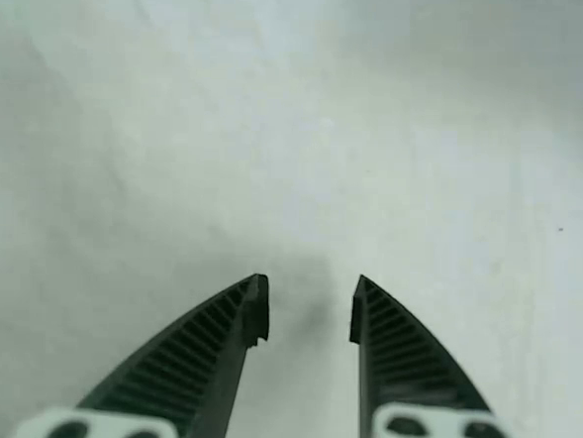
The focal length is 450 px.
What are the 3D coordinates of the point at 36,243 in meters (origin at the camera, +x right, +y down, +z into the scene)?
(-0.077, 0.007, 0.135)

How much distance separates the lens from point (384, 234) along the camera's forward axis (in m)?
0.138

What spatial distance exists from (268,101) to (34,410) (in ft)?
0.380

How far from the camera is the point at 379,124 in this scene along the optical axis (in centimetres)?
14.1

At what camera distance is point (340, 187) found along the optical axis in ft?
0.455

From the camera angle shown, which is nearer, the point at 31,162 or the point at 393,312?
the point at 393,312

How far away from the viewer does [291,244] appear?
0.137m

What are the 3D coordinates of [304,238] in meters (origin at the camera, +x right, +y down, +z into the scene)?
(0.004, 0.006, 0.137)

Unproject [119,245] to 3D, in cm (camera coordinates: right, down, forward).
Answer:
(-5.2, 0.8, 13.5)

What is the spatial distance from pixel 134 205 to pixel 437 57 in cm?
10.6

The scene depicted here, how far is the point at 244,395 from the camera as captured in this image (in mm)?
133

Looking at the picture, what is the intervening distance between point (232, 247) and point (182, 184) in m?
0.025

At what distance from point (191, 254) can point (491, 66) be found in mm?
111

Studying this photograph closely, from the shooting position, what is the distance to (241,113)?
0.459 feet

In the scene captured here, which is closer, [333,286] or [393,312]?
[393,312]

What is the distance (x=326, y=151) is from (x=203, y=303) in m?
0.060

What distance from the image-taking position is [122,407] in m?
0.081

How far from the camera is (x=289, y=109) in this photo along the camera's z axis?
140 millimetres

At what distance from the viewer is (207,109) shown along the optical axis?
14.0 cm

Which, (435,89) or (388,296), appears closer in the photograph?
(388,296)

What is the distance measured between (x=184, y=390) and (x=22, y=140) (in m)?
0.099
